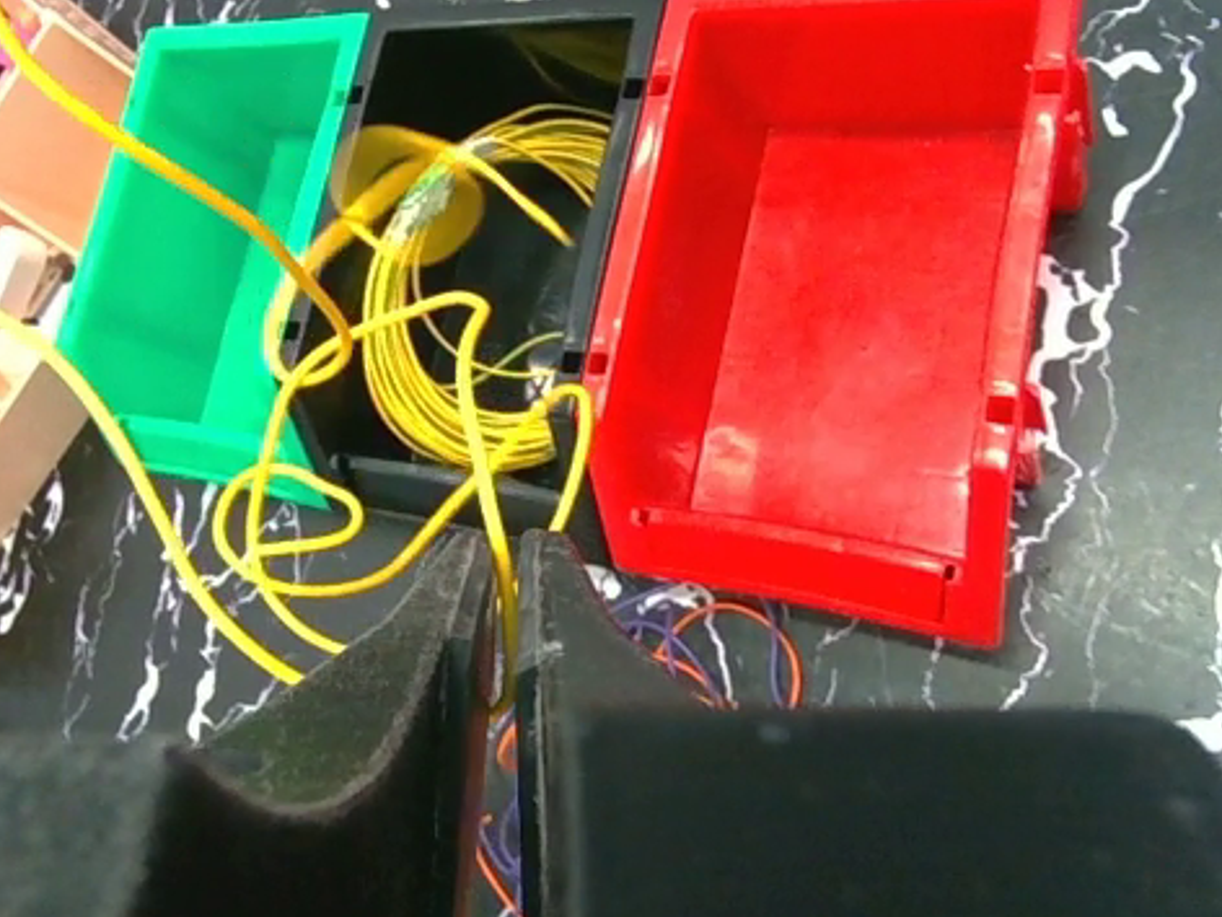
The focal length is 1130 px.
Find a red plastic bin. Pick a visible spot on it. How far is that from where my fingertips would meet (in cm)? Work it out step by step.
Where the fingertips would meet: at (501, 556), depth ≈ 14.9 cm
Red plastic bin: at (868, 112), depth ≈ 37.6 cm
Forward = object depth - fingertip depth = 37.6 - 14.9 = 22.7 cm
Right of the fingertips ≈ 11.1 cm
Down from the fingertips ≈ -12.2 cm
Total distance = sqrt(forward^2 + right^2 + down^2) = sqrt(22.7^2 + 11.1^2 + (-12.2)^2) = 28.1 cm
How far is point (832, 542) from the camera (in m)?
0.322
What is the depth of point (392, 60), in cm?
40.7
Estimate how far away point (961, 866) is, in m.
0.031
